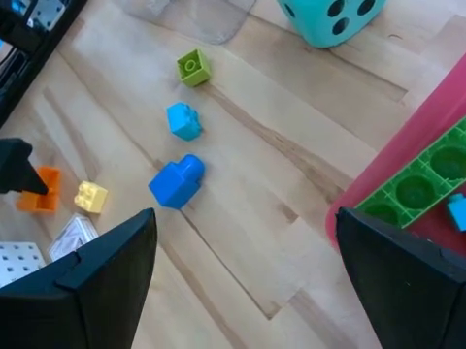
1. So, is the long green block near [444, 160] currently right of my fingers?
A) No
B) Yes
B)
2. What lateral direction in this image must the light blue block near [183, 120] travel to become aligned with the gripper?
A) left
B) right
B)
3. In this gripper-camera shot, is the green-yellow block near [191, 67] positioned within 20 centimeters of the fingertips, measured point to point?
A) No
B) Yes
A)
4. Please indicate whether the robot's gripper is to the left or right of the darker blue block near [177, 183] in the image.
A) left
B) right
B)
